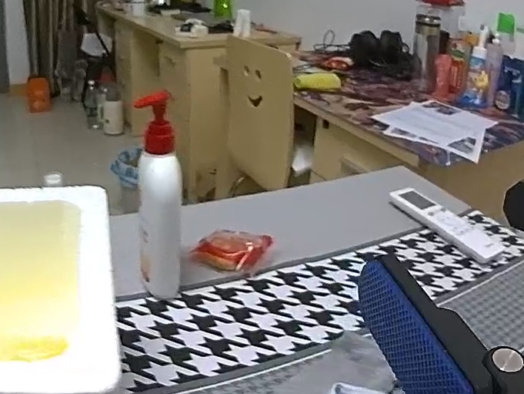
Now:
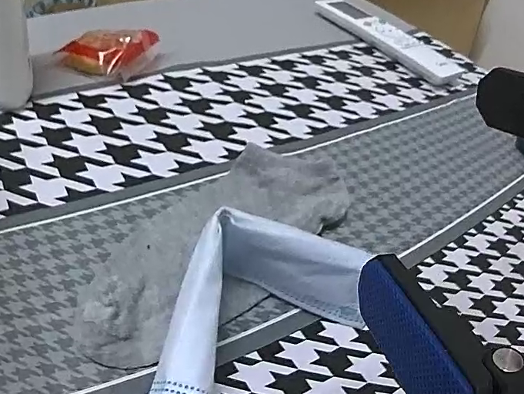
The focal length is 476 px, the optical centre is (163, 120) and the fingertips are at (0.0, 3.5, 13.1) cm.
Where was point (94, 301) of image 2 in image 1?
out of view
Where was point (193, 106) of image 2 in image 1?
[301, 298]
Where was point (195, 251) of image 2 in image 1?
out of view
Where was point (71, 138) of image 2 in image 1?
[215, 324]
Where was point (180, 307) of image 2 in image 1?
out of view
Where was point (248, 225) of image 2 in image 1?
[353, 393]
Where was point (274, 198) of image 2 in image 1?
[362, 369]
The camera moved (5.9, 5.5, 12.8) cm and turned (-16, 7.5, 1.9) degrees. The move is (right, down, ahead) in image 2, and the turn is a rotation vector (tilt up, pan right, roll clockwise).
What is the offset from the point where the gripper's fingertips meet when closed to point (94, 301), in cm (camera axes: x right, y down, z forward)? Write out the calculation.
In image 1: out of view, so can't triangulate
Estimated depth ≈ 19.0 cm
Right of the camera ≈ -2.9 cm
Down from the camera ≈ 7.6 cm
Offset = (right, down, depth) - fingertips = (-2.9, 7.6, 19.0) - (0.0, 3.5, 13.1) = (-2.9, 4.1, 5.9) cm
Between the fingers? no
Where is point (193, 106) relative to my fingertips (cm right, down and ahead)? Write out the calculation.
In image 1: (301, 298)
Lens distortion: too large to triangulate
Estimated depth ≈ 35.9 cm
Right of the camera = (x - centre x) * depth / focal length = (193 - 163) * 35.9 / 476 = 2.3 cm
Down from the camera = (y - centre y) * depth / focal length = (106 - 120) * 35.9 / 476 = -1.1 cm
Offset = (right, down, depth) - fingertips = (2.3, -1.1, 35.9) - (0.0, 3.5, 13.1) = (2.3, -4.6, 22.8) cm
Between the fingers? no
